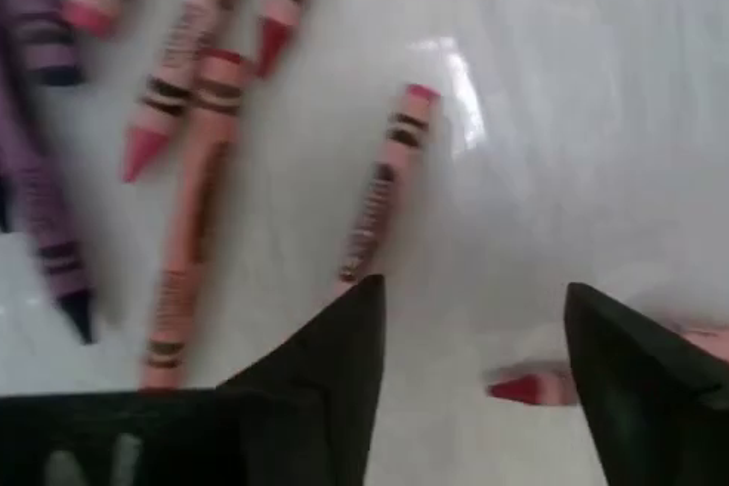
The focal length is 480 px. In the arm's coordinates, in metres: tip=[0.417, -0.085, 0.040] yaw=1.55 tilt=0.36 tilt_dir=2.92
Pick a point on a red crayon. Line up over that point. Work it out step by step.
Red crayon: at (531, 387)
Spot straight below the gripper: (471, 293)
Offset right in the image: about 0.015 m
Offset up in the image: about -0.024 m
Image right, in the arm's axes = (cos(yaw), sin(yaw)) = (cos(1.55), sin(1.55)) = (0.021, 1.000)
Image up, in the arm's axes = (-sin(yaw), cos(yaw)) = (-1.000, 0.021)
Move = offset right * image right + offset up * image up = 0.015 * (0.021, 1.000) + (-0.024) * (-1.000, 0.021) = (0.024, 0.014) m
Goal = tip + move = (0.417, -0.085) + (0.024, 0.014) = (0.441, -0.071) m
Length of the move = sqrt(0.024^2 + 0.014^2) = 0.028 m
Lined up to begin with (within 0.02 m)? 0.028 >= 0.02, so no
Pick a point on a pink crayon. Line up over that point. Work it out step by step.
Pink crayon: at (382, 188)
Spot straight below the gripper: (471, 293)
Offset right in the image: about -0.023 m
Offset up in the image: about 0.027 m
Image right, in the arm's axes = (cos(yaw), sin(yaw)) = (cos(1.55), sin(1.55)) = (0.021, 1.000)
Image up, in the arm's axes = (-sin(yaw), cos(yaw)) = (-1.000, 0.021)
Move = offset right * image right + offset up * image up = -0.023 * (0.021, 1.000) + 0.027 * (-1.000, 0.021) = (-0.027, -0.022) m
Goal = tip + move = (0.417, -0.085) + (-0.027, -0.022) = (0.390, -0.107) m
Length of the move = sqrt((-0.027)^2 + (-0.022)^2) = 0.035 m
Lined up to begin with (within 0.02 m)? 0.035 >= 0.02, so no
